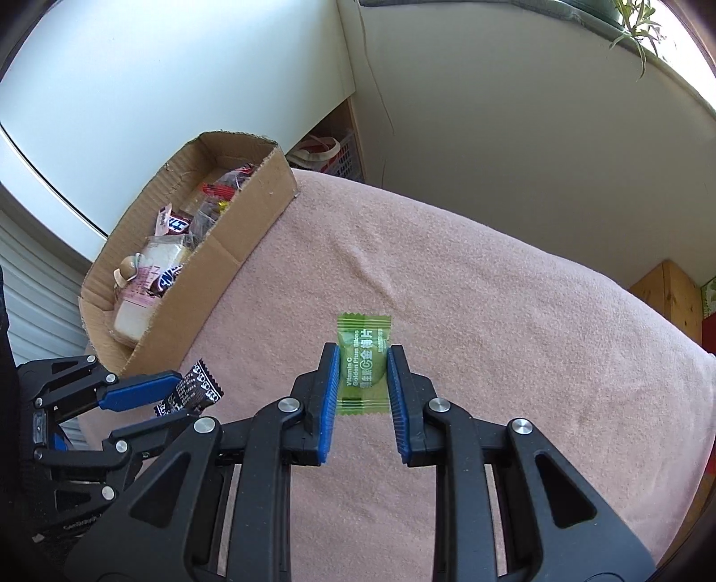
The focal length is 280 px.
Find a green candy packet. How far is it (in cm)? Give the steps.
Pixel: (364, 358)
Edges: (363, 414), (364, 314)
Span in pixels = √((364 - 363)² + (414 - 314)²) = 100 px
True span ≈ 4.5 cm
Depth = focal length × true span / span in pixels = 280 × 4.5 / 100 = 12.6 cm
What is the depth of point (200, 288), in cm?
19.8
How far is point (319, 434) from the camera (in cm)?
7.0
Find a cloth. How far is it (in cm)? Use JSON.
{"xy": [492, 314], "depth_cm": 18.6}
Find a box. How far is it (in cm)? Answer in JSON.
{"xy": [233, 251], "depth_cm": 21.8}
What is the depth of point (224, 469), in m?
0.061
